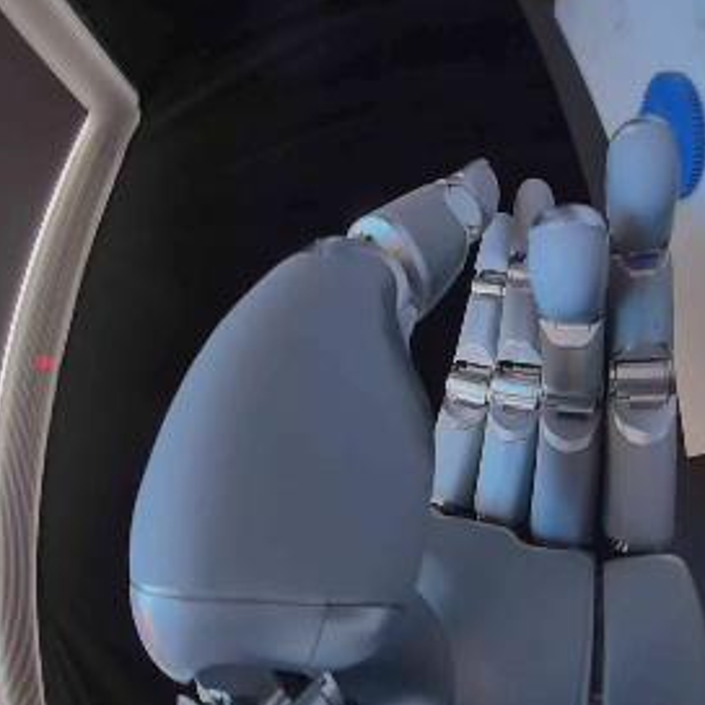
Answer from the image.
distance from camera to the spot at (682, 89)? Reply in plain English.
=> In this image, the depth of the spot at (682, 89) is roughly 11 cm.
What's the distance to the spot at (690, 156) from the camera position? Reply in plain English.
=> The camera sees the spot at (690, 156) at a depth of 12 cm.
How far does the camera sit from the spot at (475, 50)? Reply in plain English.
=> The distance between the lens and the spot at (475, 50) is 72 cm.
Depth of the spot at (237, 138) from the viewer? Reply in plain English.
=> Along the camera's viewing axis, the spot at (237, 138) is 94 cm out.
